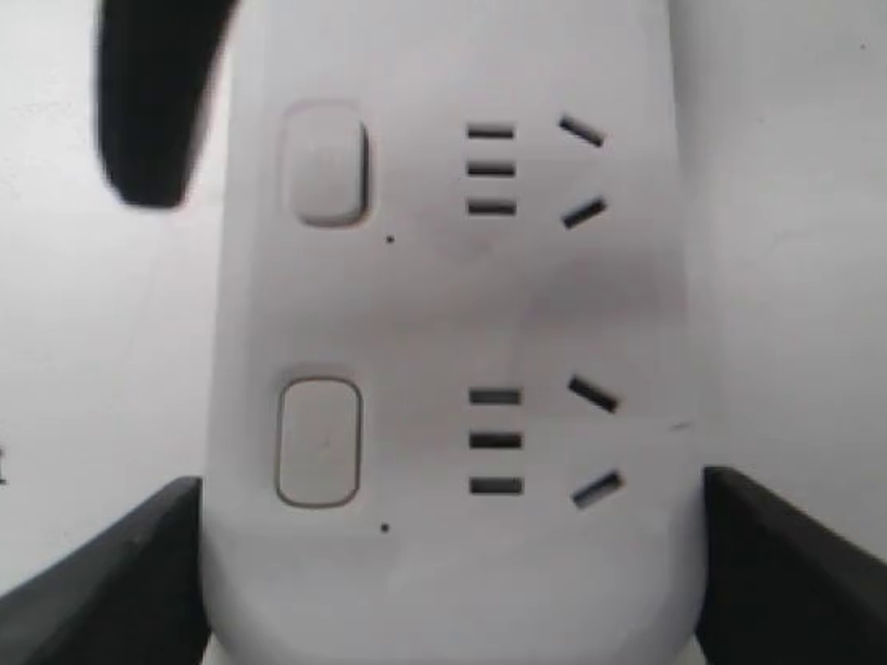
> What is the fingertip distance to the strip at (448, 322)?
The strip at (448, 322) sits 3.8 centimetres from the gripper's fingertips.
